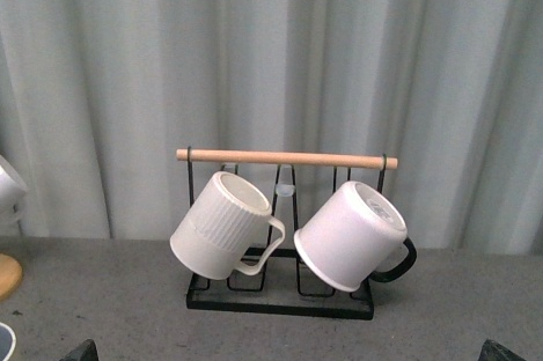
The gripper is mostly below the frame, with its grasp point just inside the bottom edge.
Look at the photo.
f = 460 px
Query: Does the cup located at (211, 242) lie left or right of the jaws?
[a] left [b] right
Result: [a] left
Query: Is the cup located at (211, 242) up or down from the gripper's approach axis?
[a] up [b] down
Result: [b] down
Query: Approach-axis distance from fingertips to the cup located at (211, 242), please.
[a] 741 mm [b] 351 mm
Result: [b] 351 mm
